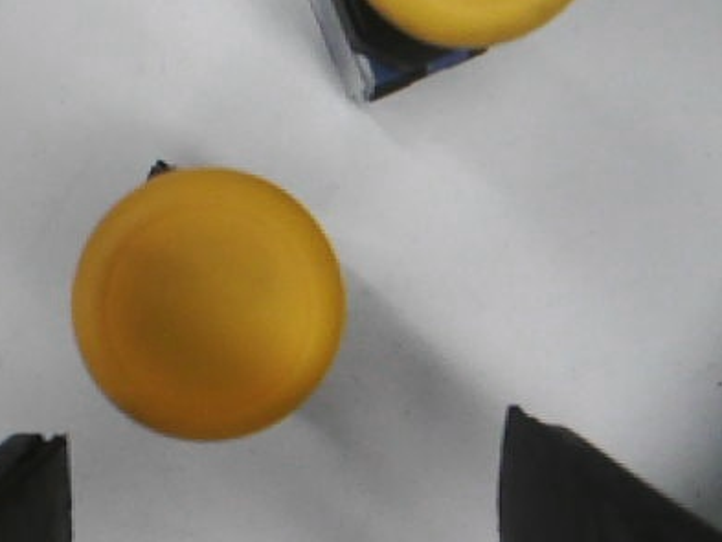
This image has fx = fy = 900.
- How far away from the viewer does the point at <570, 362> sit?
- Its depth is about 214 mm.
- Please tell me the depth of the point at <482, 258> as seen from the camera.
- 209 mm.
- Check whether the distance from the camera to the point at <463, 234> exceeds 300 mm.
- No
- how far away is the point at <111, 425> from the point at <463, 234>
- Around 91 mm, point to point.
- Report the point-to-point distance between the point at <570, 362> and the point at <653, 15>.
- My estimate is 80 mm.
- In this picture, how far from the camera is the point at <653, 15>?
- I'd say 210 mm.
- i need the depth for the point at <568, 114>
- Somewhere near 209 mm.
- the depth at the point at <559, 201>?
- That's 210 mm.
